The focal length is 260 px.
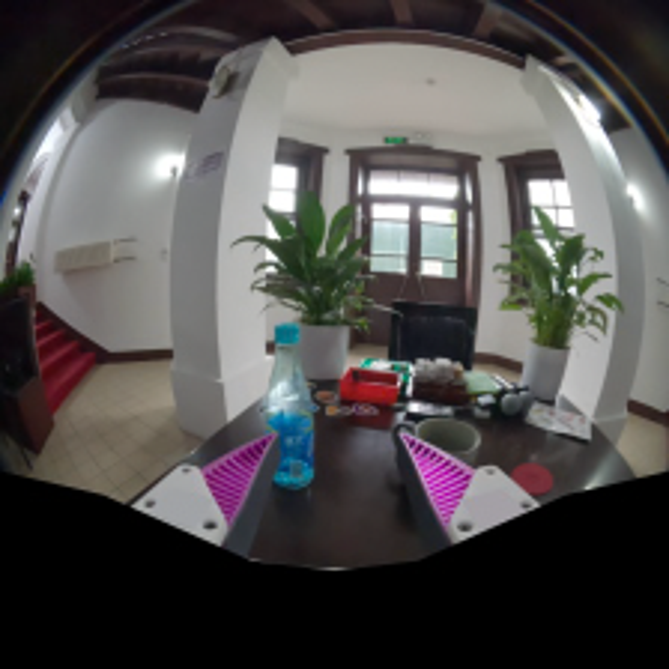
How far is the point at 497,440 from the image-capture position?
0.41m

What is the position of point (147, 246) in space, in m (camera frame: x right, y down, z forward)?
(-2.676, -1.231, 2.822)

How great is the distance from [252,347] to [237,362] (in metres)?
0.16

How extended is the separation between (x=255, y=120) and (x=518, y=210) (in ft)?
10.98

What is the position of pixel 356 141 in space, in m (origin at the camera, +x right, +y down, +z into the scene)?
(0.322, -2.973, 3.240)

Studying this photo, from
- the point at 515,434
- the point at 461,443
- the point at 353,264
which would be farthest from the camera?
the point at 353,264

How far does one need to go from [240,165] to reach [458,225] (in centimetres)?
321.1

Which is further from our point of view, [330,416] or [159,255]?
[159,255]

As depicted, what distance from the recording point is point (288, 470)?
1.008 feet

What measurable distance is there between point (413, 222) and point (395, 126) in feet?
5.23

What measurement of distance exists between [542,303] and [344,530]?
0.74m

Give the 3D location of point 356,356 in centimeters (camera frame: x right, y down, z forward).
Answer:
(28.0, 32.2, 351.4)

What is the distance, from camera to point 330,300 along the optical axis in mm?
730

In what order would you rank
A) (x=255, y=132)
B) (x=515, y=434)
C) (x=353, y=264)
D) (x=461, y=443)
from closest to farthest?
(x=461, y=443) < (x=515, y=434) < (x=353, y=264) < (x=255, y=132)

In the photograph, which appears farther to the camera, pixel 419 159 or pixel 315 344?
pixel 419 159

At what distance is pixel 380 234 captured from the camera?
379.7cm

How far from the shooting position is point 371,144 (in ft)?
10.47

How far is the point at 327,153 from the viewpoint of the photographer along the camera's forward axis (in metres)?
3.41

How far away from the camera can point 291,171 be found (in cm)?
356.7

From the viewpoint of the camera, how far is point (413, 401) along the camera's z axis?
586 millimetres

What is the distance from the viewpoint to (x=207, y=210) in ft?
4.00

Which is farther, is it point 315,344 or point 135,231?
point 135,231

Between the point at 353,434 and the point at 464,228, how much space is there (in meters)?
3.80
